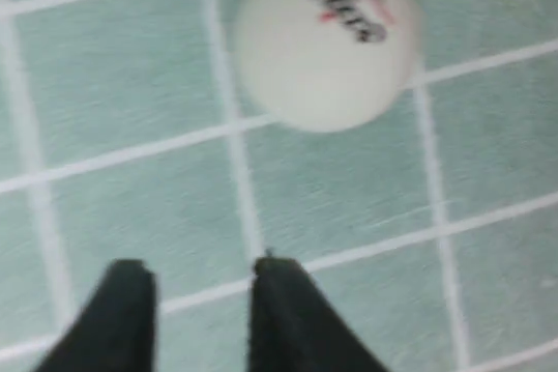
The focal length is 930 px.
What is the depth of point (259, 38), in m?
0.20
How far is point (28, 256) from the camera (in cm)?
21.8
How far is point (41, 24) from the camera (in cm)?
21.1
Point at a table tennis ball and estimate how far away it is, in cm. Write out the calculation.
Pixel: (326, 43)
Edge pixels: (234, 48), (418, 31)
Size in the image = √((418 - 234)² + (48 - 31)²) = 185 px
Actual size ≈ 3.8 cm
Distance from the camera = focal length · actual size / size in the image = 930 · 3.8 / 185 = 19.1 cm
